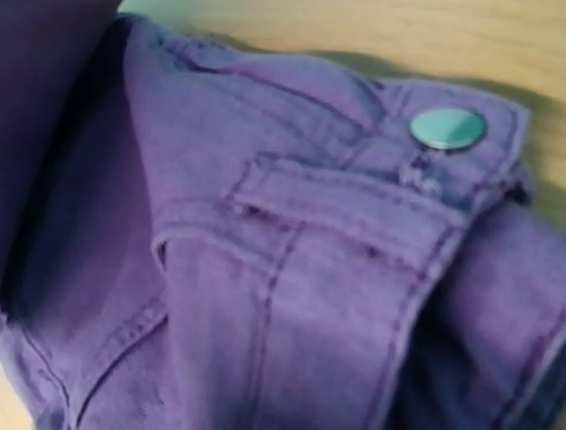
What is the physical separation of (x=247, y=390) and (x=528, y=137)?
10.2 cm

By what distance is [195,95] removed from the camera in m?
0.158

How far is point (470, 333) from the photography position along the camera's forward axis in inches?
3.78

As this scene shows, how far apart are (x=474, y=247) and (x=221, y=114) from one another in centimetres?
8.8

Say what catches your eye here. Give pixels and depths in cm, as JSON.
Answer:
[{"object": "trousers", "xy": [301, 306], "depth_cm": 10.7}, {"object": "metal button", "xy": [448, 129], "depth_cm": 10.8}]

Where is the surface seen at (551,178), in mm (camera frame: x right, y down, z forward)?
(70, -10, 110)

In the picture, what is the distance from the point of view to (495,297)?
0.092 m

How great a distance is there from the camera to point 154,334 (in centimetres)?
16.5

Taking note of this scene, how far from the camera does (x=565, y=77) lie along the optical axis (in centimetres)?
11.6

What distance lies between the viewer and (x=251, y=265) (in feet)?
0.385

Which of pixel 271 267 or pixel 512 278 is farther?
pixel 271 267

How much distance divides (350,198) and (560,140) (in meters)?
0.062

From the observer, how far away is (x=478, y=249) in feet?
0.321

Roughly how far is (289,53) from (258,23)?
0.112ft

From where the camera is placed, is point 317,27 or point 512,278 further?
point 317,27

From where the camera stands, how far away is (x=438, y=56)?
0.145 m

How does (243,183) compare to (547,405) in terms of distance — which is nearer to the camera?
(547,405)

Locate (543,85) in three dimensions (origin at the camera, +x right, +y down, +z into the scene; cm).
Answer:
(7.5, -3.9, 12.0)
